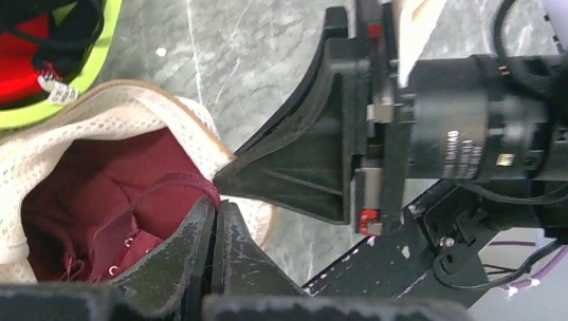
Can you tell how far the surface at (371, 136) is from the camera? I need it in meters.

0.207 m.

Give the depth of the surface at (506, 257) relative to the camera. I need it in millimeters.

Estimated at 506 mm.

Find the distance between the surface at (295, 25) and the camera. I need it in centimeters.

Roughly 41.3 cm from the viewpoint.

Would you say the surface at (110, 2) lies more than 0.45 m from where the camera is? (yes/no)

no

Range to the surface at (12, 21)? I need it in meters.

Maybe 0.264 m.

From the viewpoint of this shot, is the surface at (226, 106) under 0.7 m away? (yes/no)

yes

